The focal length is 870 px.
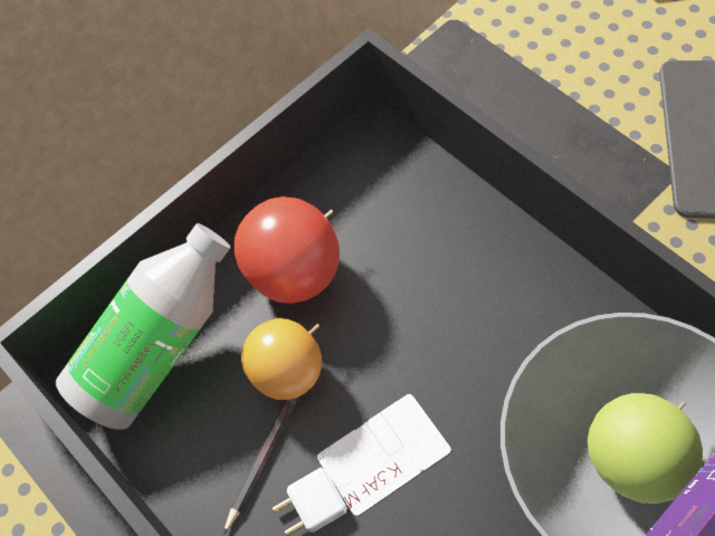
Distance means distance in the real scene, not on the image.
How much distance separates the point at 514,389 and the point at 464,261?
144 mm

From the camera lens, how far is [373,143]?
0.769 meters

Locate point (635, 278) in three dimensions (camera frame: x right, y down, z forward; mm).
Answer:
(213, 8, 669)

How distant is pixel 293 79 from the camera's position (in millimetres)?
1336

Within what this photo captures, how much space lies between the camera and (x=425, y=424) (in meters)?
0.652

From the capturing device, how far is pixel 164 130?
3.856 feet

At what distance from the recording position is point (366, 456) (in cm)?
64.4

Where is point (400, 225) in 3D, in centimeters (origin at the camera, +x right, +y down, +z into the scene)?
(3.6, -3.6, 73.1)

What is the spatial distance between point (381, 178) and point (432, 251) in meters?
0.085

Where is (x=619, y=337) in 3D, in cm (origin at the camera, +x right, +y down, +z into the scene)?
(19.0, 5.1, 63.2)

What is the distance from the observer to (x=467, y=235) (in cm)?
72.2

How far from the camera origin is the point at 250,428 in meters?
0.661

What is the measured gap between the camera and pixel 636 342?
2.078 feet

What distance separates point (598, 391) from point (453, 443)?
0.115 m

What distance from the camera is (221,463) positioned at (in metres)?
0.650
